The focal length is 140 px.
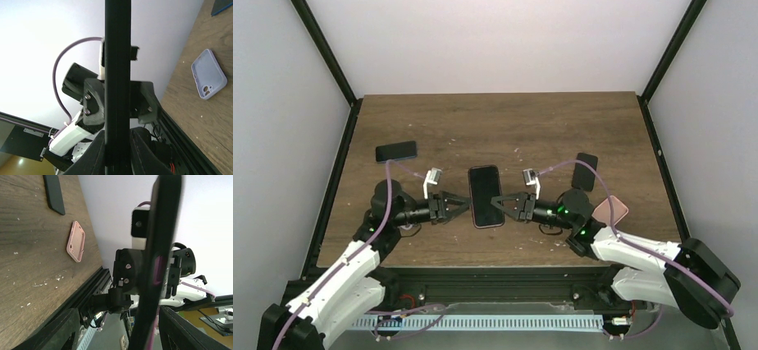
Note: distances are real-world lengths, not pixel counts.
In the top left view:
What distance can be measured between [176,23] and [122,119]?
69.1cm

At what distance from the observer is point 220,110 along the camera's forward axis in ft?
1.037

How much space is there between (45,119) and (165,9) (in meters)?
0.791

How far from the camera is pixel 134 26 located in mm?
635

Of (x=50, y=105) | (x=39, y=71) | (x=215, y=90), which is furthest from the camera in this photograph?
(x=50, y=105)

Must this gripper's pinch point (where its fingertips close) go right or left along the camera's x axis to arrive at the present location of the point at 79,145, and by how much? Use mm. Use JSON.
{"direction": "left", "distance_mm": 120}

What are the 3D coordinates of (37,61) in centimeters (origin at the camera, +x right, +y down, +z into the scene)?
(-36.9, -12.2, 66.3)

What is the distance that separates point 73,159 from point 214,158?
0.388 metres

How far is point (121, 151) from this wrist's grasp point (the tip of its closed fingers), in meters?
0.021

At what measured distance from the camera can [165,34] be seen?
25.32 inches

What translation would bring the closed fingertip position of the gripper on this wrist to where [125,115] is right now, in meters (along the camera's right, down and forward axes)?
(0.003, -0.020, -0.022)

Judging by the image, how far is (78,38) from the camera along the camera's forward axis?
0.639m

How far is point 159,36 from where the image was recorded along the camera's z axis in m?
0.645

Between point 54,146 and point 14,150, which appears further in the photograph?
point 14,150

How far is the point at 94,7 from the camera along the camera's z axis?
1.991 ft

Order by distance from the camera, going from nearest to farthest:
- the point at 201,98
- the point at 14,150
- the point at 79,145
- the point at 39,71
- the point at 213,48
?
1. the point at 201,98
2. the point at 213,48
3. the point at 79,145
4. the point at 39,71
5. the point at 14,150

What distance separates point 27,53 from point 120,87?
730mm

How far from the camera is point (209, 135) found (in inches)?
12.67

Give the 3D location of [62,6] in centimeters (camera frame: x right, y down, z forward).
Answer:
(-23.1, -34.9, 60.4)

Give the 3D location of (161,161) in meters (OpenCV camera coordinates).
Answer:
(0.130, 0.210, 0.401)

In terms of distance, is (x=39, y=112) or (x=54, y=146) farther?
(x=39, y=112)

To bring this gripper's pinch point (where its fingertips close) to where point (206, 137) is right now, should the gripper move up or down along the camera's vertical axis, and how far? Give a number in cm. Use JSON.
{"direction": "down", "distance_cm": 8.3}

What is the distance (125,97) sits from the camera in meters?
0.072

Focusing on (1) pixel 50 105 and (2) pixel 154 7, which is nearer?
(2) pixel 154 7

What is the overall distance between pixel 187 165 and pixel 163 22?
562 mm

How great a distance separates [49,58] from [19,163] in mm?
2406

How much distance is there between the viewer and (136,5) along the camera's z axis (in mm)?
616
